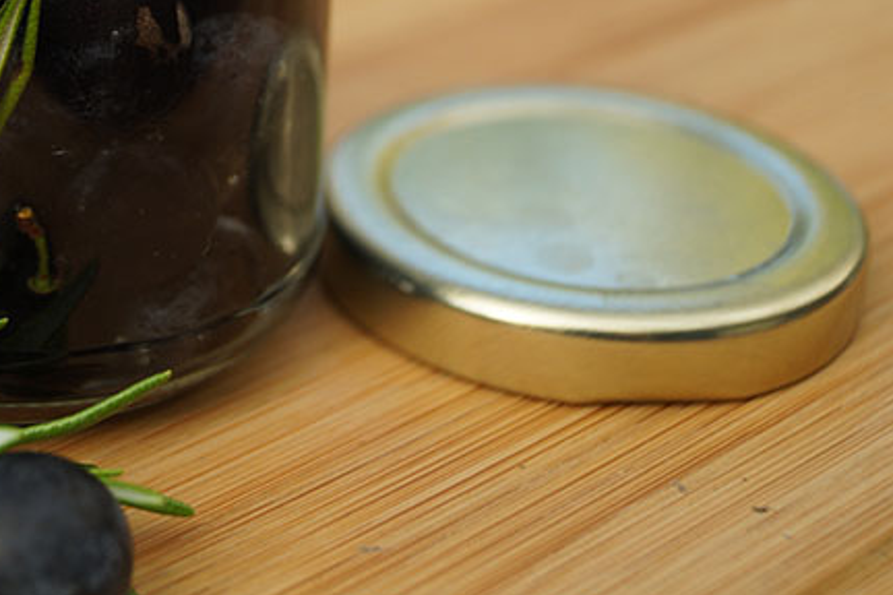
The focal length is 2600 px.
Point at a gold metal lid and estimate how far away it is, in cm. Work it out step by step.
Location: (594, 244)
Edges: (333, 211), (858, 282)
Span in pixels = sqrt((858 - 333)**2 + (282 - 211)**2) = 530 px
Physical span ~ 5.2 cm
Depth = focal length * physical span / span in pixels = 2600 * 5.2 / 530 = 25.5 cm
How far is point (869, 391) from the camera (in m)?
0.245
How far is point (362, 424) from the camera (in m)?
0.241
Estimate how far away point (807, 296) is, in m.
0.243
